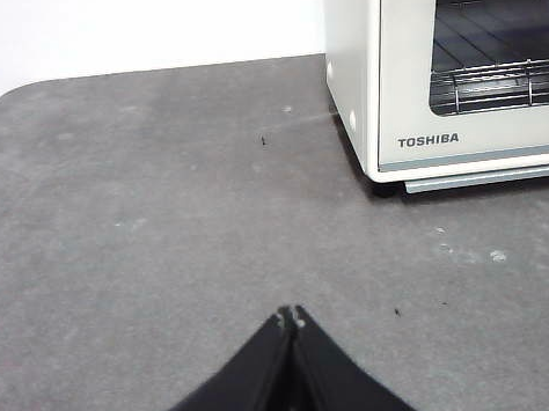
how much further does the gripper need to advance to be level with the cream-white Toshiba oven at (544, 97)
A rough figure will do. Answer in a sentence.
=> Projected onto the approach axis, the distance from the fingertips to the cream-white Toshiba oven at (544, 97) comes to 10 inches.
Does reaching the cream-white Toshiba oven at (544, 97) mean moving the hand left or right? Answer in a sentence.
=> From the hand's current position, the cream-white Toshiba oven at (544, 97) is to the right.
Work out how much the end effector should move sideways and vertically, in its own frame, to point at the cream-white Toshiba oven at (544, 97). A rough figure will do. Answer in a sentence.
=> Aligning the claw with the cream-white Toshiba oven at (544, 97) in the gripper's own frame takes 7 inches right and 1 inch up.
